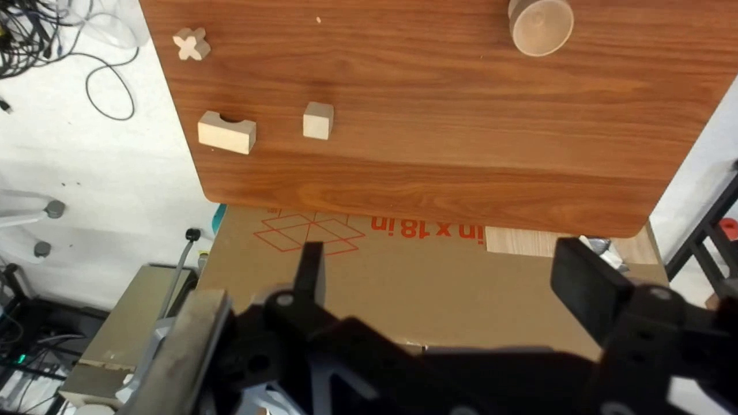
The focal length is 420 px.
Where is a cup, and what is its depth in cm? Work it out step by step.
Pixel: (542, 26)
Edge pixels: (509, 28), (572, 28)
Span in the image = 572 - 509 = 63 px
Actual span ≈ 4.9 cm
Depth = focal length * actual span / span in the image = 420 * 4.9 / 63 = 32.7 cm
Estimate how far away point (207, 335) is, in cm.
9.8
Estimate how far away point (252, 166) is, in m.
0.576
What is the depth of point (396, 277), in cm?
56.1
